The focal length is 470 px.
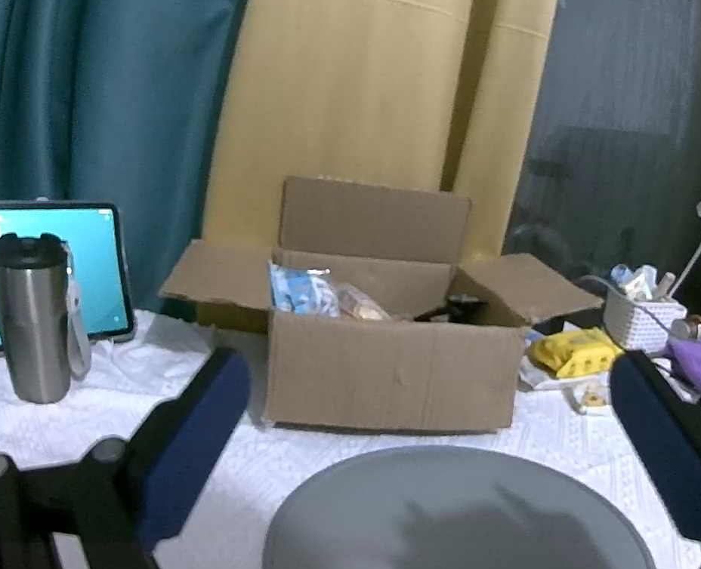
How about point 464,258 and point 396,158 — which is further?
point 464,258

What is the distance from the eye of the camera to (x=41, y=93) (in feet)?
1.521

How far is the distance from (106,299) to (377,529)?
41.8cm

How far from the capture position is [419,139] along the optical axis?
60.6cm

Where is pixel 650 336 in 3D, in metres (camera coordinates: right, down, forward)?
(0.474, 0.099, 0.631)

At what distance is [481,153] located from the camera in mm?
599

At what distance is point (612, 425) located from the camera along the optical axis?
1.620ft

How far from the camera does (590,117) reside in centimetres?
76.4

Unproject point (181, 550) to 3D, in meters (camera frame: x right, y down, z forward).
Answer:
(-0.131, 0.198, 0.286)

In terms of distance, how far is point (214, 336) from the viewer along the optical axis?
1.991 feet

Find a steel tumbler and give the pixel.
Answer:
(32, 320)

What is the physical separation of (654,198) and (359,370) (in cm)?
83.0

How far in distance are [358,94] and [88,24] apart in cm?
37.7

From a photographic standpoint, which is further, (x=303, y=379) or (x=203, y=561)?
(x=303, y=379)

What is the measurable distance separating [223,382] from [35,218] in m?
0.527

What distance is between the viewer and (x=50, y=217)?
0.491 metres

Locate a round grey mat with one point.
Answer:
(466, 561)

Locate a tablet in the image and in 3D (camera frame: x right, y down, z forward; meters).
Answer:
[100,275], at (-0.322, -0.003, 0.532)

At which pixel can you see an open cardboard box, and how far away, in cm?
(390,380), 44.4 cm

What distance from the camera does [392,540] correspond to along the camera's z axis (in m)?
0.328

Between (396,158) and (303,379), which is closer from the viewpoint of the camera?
(303,379)
